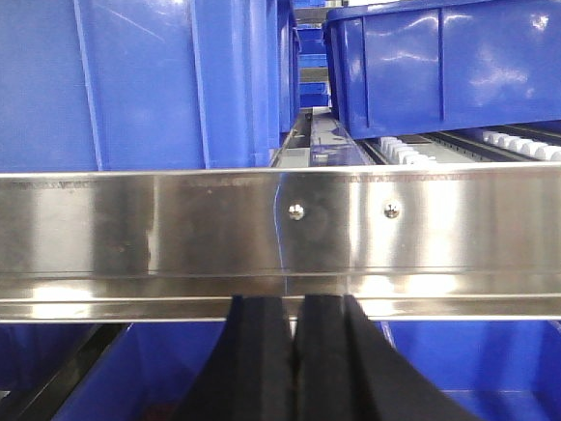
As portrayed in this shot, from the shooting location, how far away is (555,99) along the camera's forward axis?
644 mm

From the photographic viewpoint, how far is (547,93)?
64.1 centimetres

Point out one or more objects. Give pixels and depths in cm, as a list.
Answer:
- flat rail [290,238]: 29.2 cm

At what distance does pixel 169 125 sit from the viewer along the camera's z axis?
11.31 inches

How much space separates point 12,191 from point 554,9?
646 mm

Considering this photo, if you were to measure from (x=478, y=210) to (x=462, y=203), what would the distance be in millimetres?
11

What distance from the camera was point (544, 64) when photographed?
24.74 inches

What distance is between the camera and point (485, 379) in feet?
3.15

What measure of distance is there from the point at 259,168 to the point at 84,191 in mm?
108

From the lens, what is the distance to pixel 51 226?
30.1 cm

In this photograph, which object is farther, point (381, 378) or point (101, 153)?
point (101, 153)

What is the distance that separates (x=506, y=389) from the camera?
959mm

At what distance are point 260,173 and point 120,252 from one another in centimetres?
10.3

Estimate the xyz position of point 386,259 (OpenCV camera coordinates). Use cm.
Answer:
(6.5, 3.0, 29.4)

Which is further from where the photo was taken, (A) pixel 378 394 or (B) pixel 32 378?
(B) pixel 32 378

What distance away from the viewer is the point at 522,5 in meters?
0.60

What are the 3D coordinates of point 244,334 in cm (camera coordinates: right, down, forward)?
(-0.7, 2.5, 9.6)
